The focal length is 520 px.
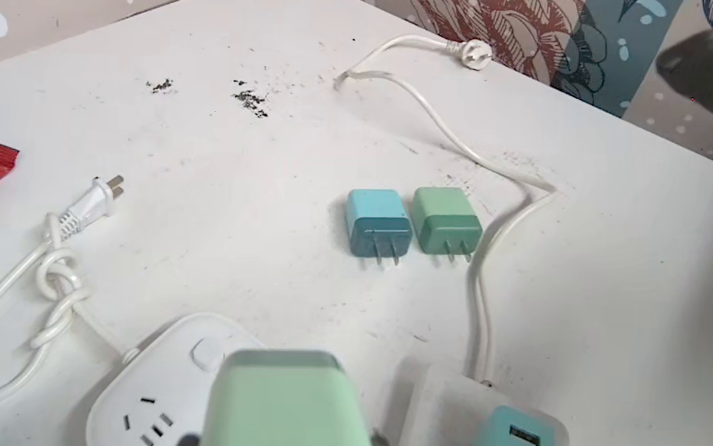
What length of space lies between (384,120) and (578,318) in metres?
0.236

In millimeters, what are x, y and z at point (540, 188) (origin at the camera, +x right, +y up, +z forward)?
(157, 31, 487)

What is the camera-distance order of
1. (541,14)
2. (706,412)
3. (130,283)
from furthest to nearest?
1. (541,14)
2. (706,412)
3. (130,283)

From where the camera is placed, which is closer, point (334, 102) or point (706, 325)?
point (706, 325)

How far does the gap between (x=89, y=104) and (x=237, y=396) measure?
46.3cm

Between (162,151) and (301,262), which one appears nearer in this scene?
(301,262)

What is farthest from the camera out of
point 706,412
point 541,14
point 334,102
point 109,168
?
point 541,14

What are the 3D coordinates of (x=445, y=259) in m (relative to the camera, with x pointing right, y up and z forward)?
(0.063, -0.023, 0.413)

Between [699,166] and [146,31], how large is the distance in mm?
593

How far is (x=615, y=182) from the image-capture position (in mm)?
516

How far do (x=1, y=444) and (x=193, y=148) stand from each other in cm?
25.3

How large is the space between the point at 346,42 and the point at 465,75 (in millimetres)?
144

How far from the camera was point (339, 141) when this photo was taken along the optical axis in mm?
489

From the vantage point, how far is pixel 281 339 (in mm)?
341

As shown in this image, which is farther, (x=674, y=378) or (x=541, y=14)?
(x=541, y=14)

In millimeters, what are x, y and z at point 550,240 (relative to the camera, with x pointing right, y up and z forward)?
(150, -10, 448)

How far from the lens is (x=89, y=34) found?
1.773 feet

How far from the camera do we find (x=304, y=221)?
1.351 ft

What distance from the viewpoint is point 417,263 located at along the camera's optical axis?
0.404 meters

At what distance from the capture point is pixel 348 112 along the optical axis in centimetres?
52.3

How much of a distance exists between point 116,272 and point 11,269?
0.068 metres

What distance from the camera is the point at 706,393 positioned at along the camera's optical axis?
0.380 m

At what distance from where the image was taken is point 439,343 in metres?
0.363
